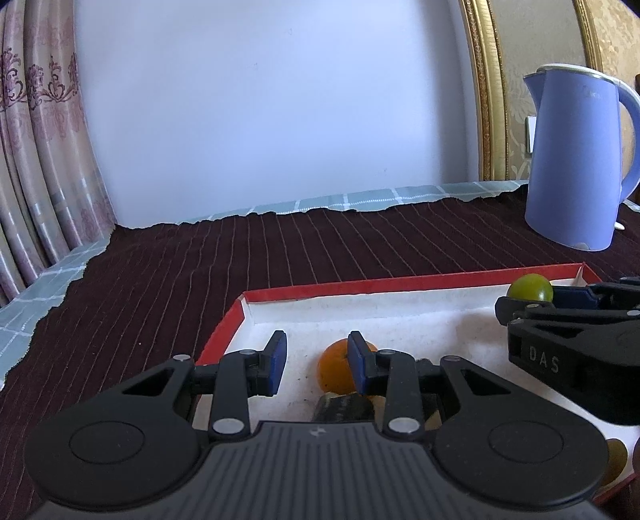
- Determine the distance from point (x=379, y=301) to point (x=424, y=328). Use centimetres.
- 4.2 cm
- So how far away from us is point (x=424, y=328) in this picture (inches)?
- 8.8 in
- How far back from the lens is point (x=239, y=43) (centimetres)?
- 61.7 cm
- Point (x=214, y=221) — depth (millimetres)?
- 533 mm
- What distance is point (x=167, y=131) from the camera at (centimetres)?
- 77.0 cm
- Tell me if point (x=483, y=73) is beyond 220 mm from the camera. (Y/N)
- Y
